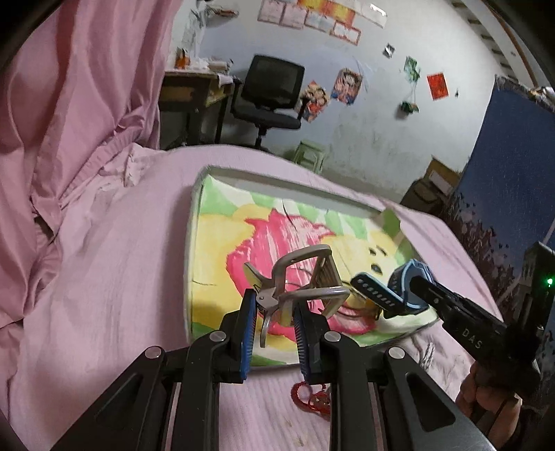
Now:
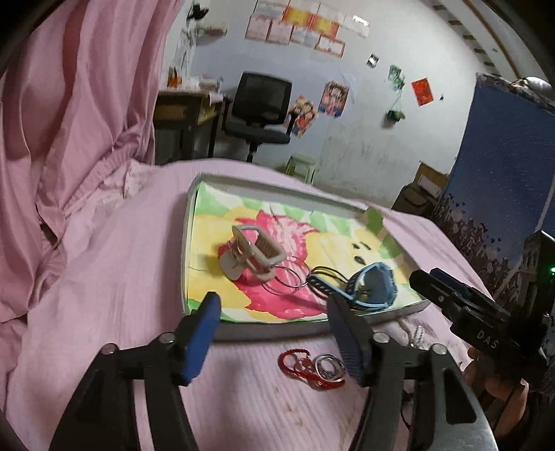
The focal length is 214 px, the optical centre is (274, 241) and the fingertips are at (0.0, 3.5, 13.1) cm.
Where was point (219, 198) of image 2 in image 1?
[227, 194]
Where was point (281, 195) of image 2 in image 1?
[293, 191]
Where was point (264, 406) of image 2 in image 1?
[275, 439]
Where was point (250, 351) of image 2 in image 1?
[263, 381]
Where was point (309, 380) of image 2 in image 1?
[322, 413]
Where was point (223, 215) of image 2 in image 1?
[231, 215]
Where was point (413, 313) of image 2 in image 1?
[426, 328]
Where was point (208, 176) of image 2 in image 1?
[216, 168]
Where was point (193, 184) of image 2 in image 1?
[199, 177]
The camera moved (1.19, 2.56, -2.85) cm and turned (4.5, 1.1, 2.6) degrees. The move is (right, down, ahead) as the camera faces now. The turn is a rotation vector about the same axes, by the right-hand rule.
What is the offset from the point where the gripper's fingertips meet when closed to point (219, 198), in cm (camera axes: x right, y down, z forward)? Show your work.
Match in image 1: (227, 194)
Lens distortion: small
Corrected for the turn = (227, 194) rotated by (-4.5, -1.1, -2.6) degrees = (222, 213)
Parallax in y = 213 - 198 = 15 px
Pixels from centre = 213 - 241 = -28 px
Depth = (focal length × move down - pixels from centre × move ahead) / parallax = (214 × 2.56 - (-28) × (-2.85)) / 15 = (547.84 - 79.8) / 15 = 468.04 / 15 = 31.2 cm
Right of the camera ≈ -8.3 cm
Down from the camera ≈ -6.5 cm
Offset = (right, down, depth) - fingertips = (-8.3, -6.5, 31.2) - (0.0, 3.5, 13.1) = (-8.3, -10.0, 18.1) cm
Between the fingers? no
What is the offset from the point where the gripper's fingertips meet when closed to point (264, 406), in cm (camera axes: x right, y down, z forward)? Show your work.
Match in image 1: (275, 439)
Lens distortion: too large to triangulate
Estimated depth ≈ 11.1 cm
Right of the camera ≈ -0.7 cm
Down from the camera ≈ 10.9 cm
Offset = (right, down, depth) - fingertips = (-0.7, 10.9, 11.1) - (0.0, 3.5, 13.1) = (-0.7, 7.4, -2.0) cm
Between the fingers? no
